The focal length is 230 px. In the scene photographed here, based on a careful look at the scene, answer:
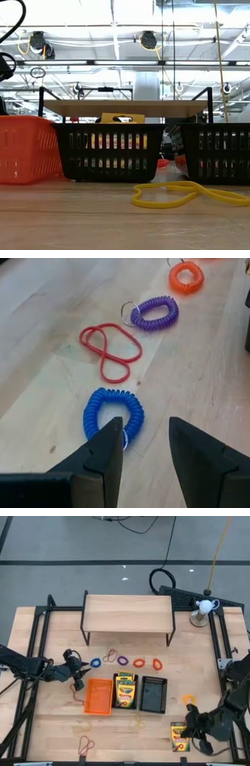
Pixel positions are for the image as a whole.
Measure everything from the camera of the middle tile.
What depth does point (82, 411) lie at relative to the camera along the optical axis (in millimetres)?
178

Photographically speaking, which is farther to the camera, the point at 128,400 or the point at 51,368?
the point at 51,368

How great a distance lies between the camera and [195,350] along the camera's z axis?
0.206m

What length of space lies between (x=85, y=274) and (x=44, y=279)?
59 millimetres

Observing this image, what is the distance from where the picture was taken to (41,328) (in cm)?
24.7

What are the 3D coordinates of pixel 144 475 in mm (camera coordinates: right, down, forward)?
(13, 60, 144)

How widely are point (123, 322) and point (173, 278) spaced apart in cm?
9.1

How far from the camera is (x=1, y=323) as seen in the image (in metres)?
0.260

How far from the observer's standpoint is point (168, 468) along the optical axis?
0.477 feet

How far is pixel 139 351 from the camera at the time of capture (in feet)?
0.696

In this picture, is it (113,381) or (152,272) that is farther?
(152,272)

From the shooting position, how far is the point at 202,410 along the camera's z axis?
6.64 inches

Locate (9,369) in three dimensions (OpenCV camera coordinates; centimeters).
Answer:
(-11.0, -1.3, 21.3)

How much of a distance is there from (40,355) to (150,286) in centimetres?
15.9

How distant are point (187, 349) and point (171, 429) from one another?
0.124 metres

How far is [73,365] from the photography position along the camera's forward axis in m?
0.208

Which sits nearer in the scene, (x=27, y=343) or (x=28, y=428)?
(x=28, y=428)
